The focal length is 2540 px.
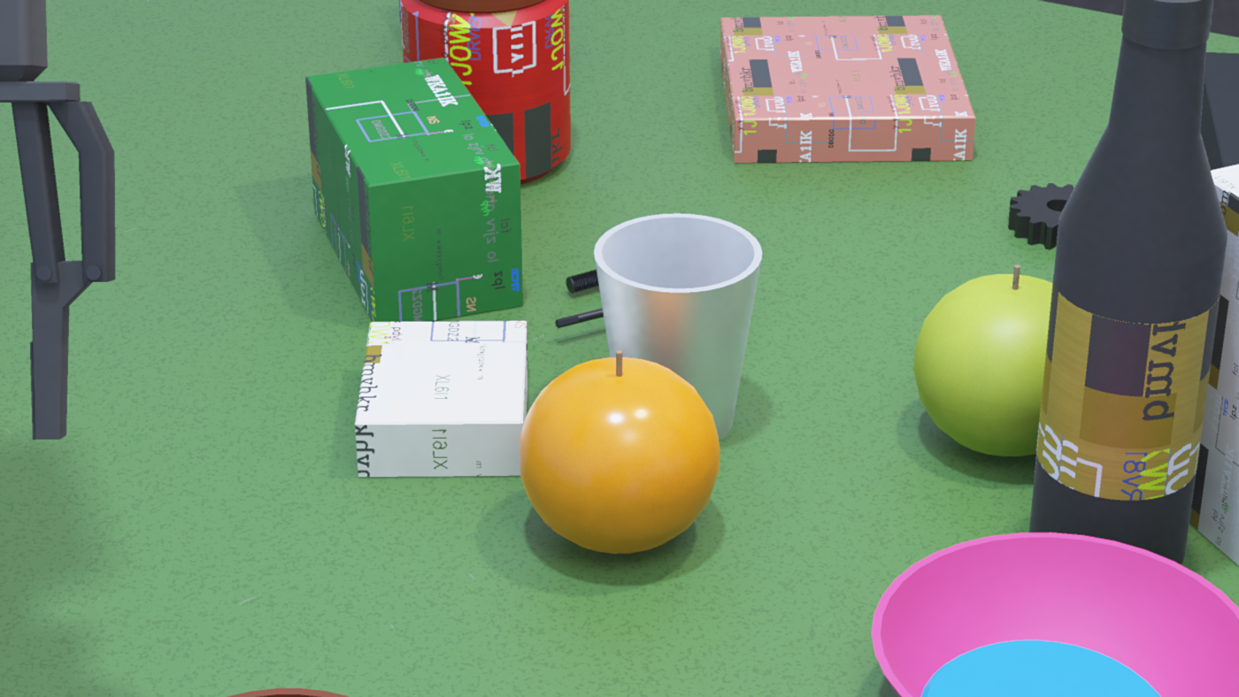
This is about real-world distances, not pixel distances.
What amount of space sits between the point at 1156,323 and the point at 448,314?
0.356 meters

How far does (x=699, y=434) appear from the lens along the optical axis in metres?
0.952

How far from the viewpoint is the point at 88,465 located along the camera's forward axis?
103.3 cm

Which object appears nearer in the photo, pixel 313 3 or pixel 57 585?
pixel 57 585

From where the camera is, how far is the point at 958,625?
0.916 metres

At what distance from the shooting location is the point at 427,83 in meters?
1.184

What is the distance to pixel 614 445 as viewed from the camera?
936 mm

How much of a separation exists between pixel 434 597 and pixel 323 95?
0.310 metres

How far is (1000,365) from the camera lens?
0.996 metres

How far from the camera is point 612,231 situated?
103.9 cm

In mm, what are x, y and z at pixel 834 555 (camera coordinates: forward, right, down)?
(977, 83, 80)

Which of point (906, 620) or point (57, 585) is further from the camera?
point (57, 585)

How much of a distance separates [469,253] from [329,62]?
0.298 metres

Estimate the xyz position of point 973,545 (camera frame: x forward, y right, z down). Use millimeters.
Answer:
(924, 129, 72)

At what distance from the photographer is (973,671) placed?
0.704 m

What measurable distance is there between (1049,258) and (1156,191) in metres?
0.303

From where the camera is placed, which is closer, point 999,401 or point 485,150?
point 999,401

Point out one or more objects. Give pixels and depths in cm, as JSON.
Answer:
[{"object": "cup", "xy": [682, 317], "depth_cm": 100.1}]
